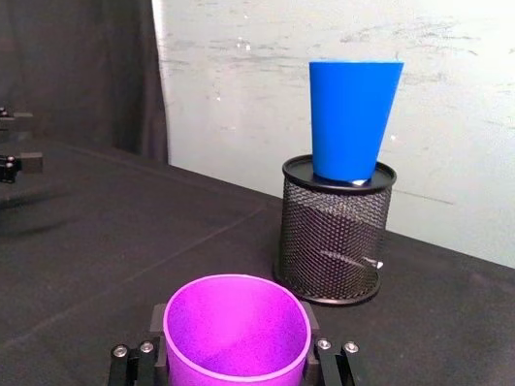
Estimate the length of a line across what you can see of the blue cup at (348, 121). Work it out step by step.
Physical size ≈ 5.1 cm
Opposite edges: (311, 121), (387, 123)
Size in the image = √((387 − 311)² + (123 − 121)²) = 76 px
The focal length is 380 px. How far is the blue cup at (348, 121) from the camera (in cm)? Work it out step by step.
Distance = focal length × physical size / size in the image = 380 × 5.1 / 76 = 25.5 cm
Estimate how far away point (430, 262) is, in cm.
35.5
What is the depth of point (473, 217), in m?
0.60
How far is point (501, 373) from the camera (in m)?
0.23
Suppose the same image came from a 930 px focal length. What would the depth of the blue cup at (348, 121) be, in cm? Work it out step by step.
Distance = focal length × physical size / size in the image = 930 × 5.1 / 76 = 62.4 cm
